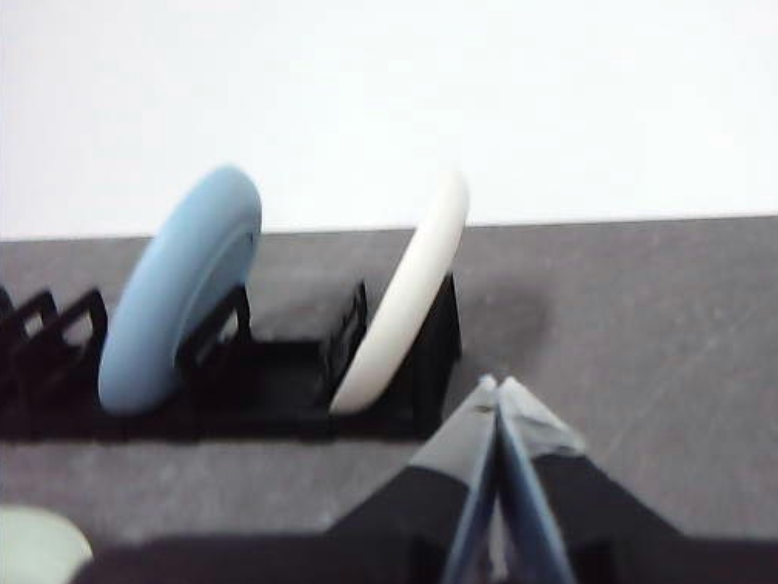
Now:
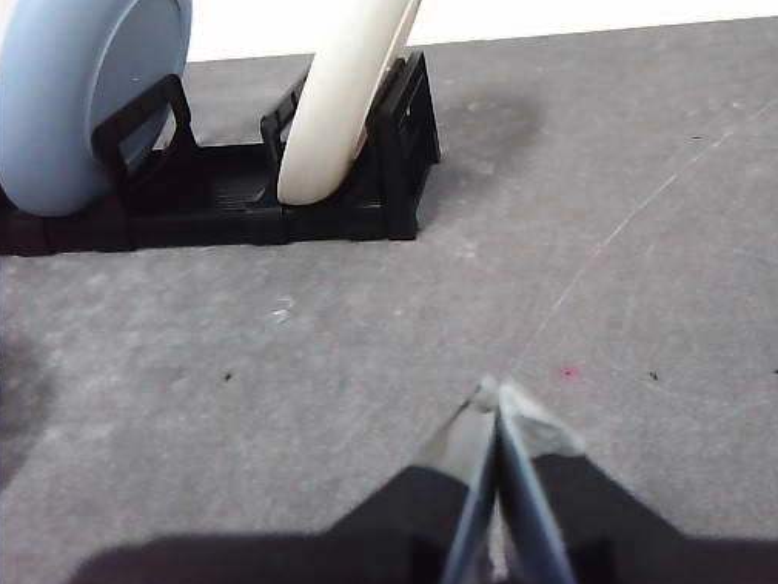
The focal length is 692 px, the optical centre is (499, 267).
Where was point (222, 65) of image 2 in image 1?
[272, 239]
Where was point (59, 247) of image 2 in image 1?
[132, 435]
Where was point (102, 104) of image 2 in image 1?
[188, 325]
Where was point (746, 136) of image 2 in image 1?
[727, 347]
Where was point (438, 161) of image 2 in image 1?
[460, 357]
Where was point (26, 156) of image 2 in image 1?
[126, 375]
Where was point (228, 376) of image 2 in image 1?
hidden
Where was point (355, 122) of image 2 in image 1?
[400, 355]
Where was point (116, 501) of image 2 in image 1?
out of view
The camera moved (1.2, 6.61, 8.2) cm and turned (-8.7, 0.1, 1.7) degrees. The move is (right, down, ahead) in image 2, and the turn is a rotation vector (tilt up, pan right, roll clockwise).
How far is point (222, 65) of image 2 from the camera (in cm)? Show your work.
In image 1: (272, 239)
Lens distortion: small
Without the rotation = (272, 239) rotated by (8.7, -0.1, -1.7) degrees = (264, 139)
Shift in y = 139 - 65 = 74 px
Pixels from centre = 139 - 267 = -128 px
Depth = (focal length * move down - pixels from centre * move ahead) / shift = (692 * 6.61 - (-128) * 8.2) / 74 = (4574.12 - (-1049.6)) / 74 = 5623.72 / 74 = 76.0 cm
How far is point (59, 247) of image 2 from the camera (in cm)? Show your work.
In image 1: (132, 435)
Lens distortion: small
Without the rotation = (132, 435) rotated by (8.7, -0.1, -1.7) degrees = (143, 337)
Shift in y = 337 - 247 = 90 px
Pixels from centre = 337 - 267 = 70 px
Depth = (focal length * move down - pixels from centre * move ahead) / shift = (692 * 6.61 - 70 * 8.2) / 90 = (4574.12 - 574) / 90 = 4000.12 / 90 = 44.4 cm
